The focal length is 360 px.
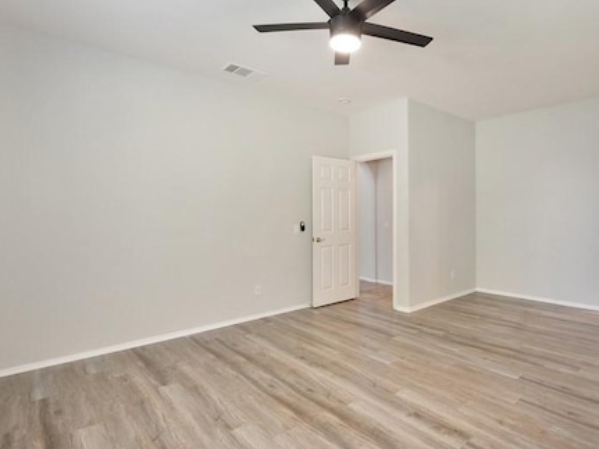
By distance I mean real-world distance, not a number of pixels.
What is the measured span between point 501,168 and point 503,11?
3.39 m

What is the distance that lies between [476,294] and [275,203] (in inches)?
137

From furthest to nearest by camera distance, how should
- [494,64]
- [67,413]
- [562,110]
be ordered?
[562,110] → [494,64] → [67,413]

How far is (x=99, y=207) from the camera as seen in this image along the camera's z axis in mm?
3763

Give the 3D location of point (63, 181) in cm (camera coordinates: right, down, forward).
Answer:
(-206, -39, 360)

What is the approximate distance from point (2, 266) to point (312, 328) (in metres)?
2.83

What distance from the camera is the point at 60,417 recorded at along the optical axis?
2.71 m

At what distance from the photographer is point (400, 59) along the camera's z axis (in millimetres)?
3421

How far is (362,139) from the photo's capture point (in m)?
5.31

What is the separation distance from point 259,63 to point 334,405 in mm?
3221

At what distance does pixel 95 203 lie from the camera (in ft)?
12.3

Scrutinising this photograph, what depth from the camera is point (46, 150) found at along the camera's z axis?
3535mm

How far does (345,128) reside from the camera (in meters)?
5.49

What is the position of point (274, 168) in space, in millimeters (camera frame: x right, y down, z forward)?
(-278, -731, 4805)

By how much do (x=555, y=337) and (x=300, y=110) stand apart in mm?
4116

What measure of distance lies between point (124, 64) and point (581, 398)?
4880 millimetres

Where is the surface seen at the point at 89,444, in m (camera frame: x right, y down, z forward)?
(-1.19, 1.28, 2.38)

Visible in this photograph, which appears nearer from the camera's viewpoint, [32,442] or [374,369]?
[32,442]

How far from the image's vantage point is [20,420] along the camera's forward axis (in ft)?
8.90

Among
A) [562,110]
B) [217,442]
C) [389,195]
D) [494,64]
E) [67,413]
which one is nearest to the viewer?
[217,442]

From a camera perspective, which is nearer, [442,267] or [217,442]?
[217,442]

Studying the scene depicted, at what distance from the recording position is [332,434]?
2.23 meters
